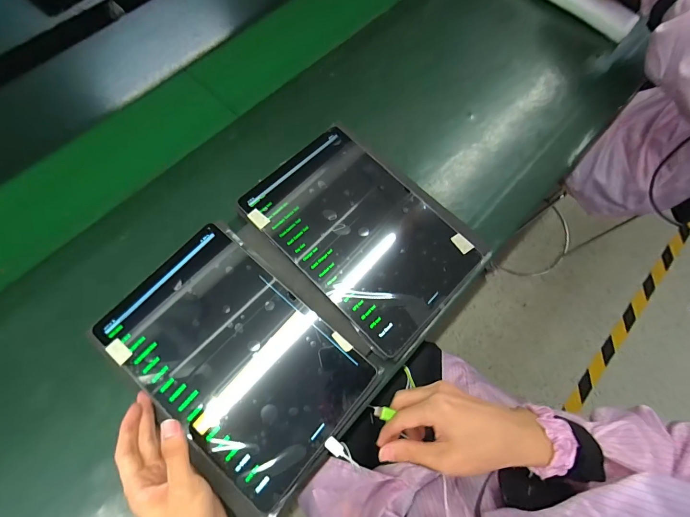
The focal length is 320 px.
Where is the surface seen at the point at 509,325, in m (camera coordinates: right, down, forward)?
(0.570, 0.231, 1.119)

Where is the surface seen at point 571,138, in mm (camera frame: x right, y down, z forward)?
(325, -172, 464)

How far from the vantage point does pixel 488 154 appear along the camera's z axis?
0.454m

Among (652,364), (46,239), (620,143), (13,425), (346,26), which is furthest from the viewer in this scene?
(652,364)

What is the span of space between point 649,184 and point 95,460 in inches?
38.40

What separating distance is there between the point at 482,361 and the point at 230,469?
38.34 inches

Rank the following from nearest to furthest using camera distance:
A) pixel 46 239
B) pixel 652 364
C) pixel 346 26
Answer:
1. pixel 46 239
2. pixel 346 26
3. pixel 652 364

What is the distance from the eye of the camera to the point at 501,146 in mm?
459

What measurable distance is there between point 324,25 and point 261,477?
620 mm

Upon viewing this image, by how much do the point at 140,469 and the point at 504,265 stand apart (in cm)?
119.3

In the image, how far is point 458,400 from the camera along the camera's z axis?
0.937 ft

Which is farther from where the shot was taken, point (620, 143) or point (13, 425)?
point (620, 143)

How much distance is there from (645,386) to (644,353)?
0.378ft

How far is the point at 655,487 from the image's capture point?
0.222 metres

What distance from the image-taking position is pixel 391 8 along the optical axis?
0.530 m

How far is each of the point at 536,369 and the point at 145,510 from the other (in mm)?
1176

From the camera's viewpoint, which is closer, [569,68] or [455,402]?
[455,402]

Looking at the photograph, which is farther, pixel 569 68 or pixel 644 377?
pixel 644 377

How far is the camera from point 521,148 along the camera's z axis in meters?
0.462

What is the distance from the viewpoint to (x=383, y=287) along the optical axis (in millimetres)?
362

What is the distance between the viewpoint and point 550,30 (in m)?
0.556

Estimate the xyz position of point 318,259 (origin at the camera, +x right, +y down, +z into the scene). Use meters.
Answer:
(-0.030, 0.001, 0.369)

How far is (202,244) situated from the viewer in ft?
1.202
